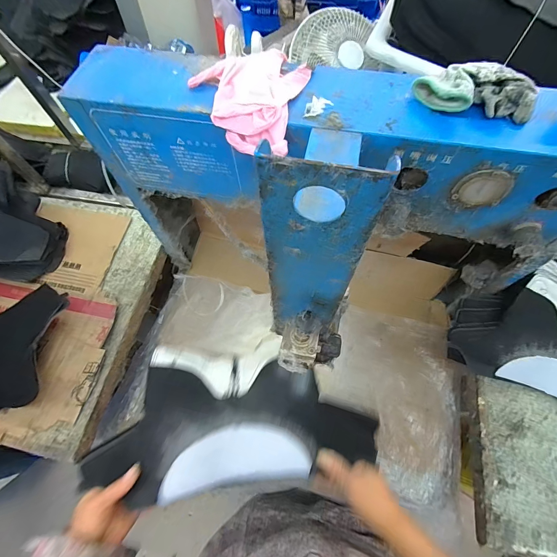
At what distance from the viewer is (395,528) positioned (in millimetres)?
330

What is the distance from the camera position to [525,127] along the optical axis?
1.045 feet

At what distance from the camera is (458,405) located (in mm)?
611

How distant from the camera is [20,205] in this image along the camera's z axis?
0.64 metres

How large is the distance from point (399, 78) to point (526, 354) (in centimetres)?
49.5

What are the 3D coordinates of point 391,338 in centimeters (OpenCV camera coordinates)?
(24.8, 13.1, 66.2)

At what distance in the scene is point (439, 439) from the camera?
575 mm

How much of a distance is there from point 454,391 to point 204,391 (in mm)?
503

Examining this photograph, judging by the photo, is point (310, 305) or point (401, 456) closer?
point (310, 305)

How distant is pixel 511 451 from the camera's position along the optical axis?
20.32 inches

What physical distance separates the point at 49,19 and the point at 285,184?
0.99 m

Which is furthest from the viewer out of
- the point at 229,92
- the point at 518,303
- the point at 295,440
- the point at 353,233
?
the point at 518,303

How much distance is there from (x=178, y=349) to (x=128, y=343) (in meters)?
0.20

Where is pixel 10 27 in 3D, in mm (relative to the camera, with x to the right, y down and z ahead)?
(-689, -644, 771)

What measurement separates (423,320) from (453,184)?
1.417ft

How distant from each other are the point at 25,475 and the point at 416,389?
0.94 metres

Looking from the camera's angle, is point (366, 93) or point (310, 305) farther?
point (366, 93)

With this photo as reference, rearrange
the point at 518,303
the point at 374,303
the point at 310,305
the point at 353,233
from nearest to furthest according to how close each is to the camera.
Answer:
the point at 353,233, the point at 310,305, the point at 518,303, the point at 374,303

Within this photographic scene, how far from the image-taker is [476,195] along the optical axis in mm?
358

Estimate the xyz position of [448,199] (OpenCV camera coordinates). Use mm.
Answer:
(210, -98, 370)

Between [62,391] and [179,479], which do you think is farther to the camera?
[62,391]

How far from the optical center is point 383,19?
1.415 ft

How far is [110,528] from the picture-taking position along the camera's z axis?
1.160 ft
